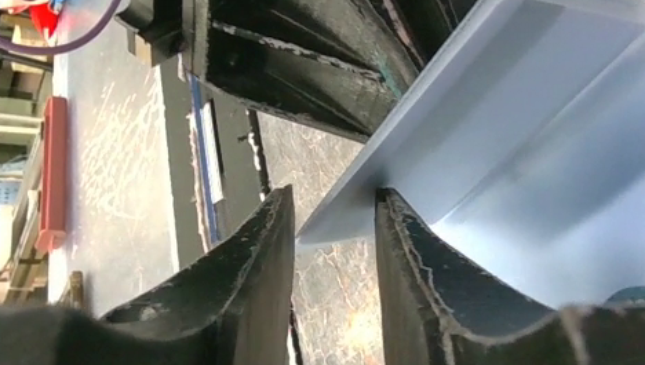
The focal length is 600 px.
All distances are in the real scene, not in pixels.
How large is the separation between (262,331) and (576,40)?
3.32 inches

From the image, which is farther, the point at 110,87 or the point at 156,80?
the point at 110,87

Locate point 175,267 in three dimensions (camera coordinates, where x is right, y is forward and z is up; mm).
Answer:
(-95, 394, -55)

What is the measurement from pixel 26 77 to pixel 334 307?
5632 millimetres

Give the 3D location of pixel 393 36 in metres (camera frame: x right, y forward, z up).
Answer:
(0.018, 0.147, 0.037)

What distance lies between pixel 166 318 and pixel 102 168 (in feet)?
1.828

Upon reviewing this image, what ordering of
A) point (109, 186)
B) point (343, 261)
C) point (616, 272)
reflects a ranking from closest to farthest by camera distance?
point (616, 272)
point (343, 261)
point (109, 186)

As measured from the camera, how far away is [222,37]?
17.0 cm

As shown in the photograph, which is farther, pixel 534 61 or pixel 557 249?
pixel 557 249

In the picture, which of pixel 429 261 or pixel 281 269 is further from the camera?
pixel 281 269

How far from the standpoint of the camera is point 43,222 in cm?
71.6

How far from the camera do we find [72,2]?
0.860 metres

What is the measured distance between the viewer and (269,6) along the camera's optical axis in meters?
0.166

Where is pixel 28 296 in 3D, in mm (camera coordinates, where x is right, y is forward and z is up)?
(-459, 958, -177)

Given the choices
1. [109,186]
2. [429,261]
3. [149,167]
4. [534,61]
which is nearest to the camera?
[429,261]

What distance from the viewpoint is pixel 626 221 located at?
14.2 cm

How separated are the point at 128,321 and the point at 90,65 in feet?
2.258

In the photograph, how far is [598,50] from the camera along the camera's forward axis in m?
0.125

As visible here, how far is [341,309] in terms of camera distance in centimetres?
24.2

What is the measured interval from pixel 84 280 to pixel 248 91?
1.643ft

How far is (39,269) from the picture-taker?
0.887 metres

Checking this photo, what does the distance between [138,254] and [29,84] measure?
17.498ft

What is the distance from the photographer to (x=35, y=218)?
796 millimetres
